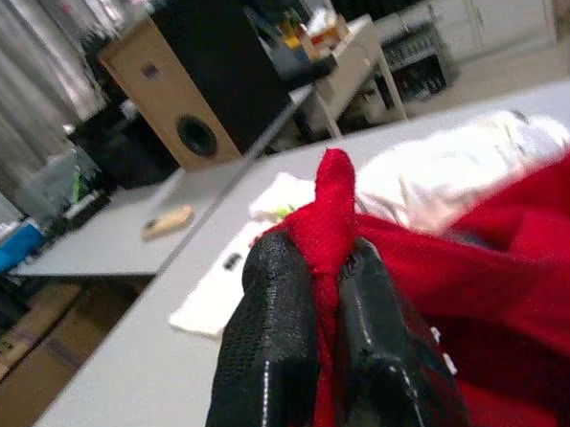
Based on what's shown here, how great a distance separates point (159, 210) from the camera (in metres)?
0.869

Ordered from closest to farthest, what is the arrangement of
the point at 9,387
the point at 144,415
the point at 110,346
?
the point at 144,415 < the point at 110,346 < the point at 9,387

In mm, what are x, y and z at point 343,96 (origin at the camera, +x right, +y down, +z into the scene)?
(169, -343, 1126)

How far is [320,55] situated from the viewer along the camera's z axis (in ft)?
3.753

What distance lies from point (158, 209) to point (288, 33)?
0.631m

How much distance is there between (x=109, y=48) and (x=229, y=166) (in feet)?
1.174

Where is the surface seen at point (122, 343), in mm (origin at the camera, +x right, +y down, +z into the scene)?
(-230, 183, 530)

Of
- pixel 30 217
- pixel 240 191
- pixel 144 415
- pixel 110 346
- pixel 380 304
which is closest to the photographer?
pixel 380 304

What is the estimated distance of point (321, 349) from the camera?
0.069m

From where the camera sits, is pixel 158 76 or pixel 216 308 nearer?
pixel 216 308

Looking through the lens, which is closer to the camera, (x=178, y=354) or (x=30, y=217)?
(x=178, y=354)

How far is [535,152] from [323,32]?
1.028 metres

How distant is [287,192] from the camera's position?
0.588 metres

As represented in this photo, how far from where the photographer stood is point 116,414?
0.422m

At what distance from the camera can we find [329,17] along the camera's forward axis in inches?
48.77

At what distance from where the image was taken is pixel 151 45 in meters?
0.771

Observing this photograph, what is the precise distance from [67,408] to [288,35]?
3.340 ft

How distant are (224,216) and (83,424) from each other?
37.1cm

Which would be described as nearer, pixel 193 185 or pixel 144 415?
pixel 144 415

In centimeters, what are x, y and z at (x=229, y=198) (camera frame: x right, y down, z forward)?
(-10.9, -2.9, 73.9)

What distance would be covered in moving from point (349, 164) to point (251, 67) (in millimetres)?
884

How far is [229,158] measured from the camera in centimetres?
88.1

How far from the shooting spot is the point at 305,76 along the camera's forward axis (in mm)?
1018
